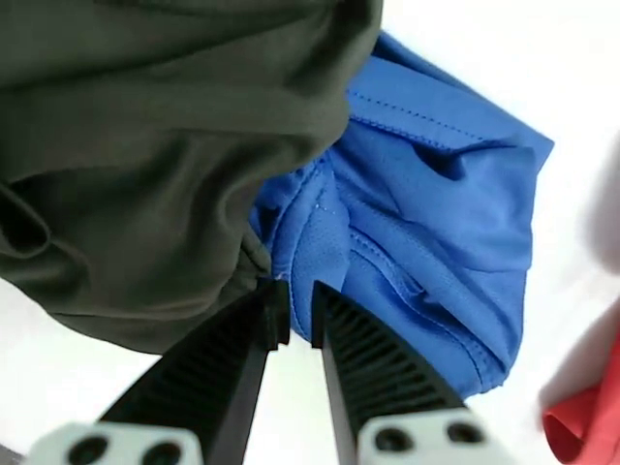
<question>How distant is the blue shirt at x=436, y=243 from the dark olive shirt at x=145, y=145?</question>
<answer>9.4 centimetres</answer>
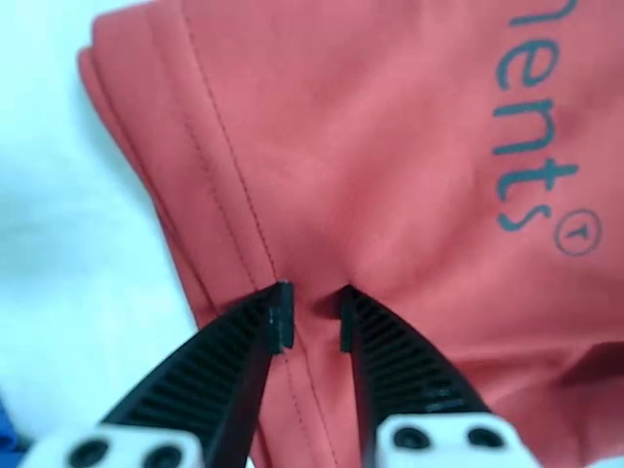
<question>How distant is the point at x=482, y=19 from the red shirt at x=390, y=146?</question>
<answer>3.9 centimetres</answer>
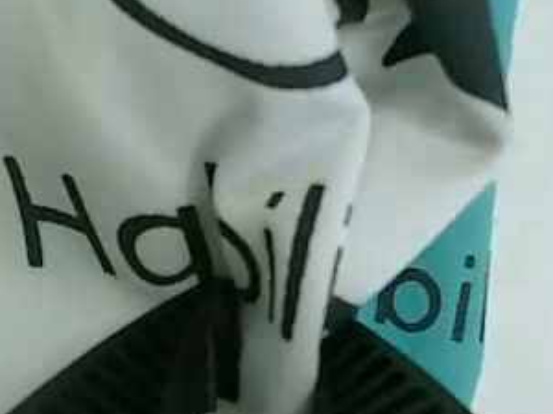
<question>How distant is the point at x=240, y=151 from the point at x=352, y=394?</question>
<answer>3.8 centimetres</answer>
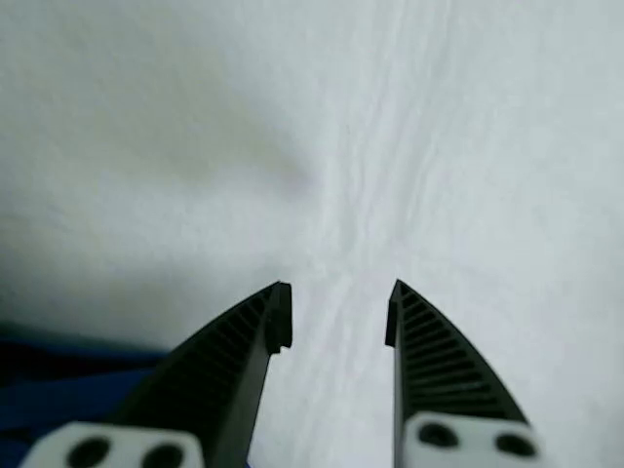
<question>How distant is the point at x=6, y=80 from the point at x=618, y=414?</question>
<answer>27.3 centimetres</answer>
